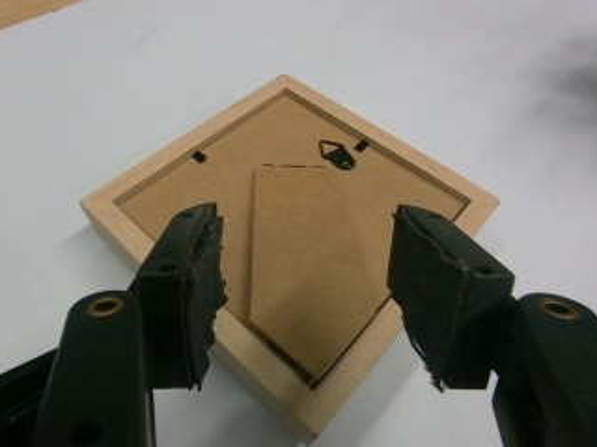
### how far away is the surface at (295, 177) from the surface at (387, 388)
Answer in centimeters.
Around 9.0 centimeters

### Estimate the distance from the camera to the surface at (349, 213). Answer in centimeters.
Around 16.4 centimeters

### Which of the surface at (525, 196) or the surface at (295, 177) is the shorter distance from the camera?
The surface at (295, 177)

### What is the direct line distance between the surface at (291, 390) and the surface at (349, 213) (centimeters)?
Around 7.2 centimeters

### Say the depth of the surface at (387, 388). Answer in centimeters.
Around 15.4 centimeters

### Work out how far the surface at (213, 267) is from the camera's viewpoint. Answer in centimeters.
Around 9.0 centimeters

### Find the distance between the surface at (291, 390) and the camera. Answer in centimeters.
Around 12.3 centimeters

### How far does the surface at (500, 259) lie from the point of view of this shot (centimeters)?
Around 19.3 centimeters

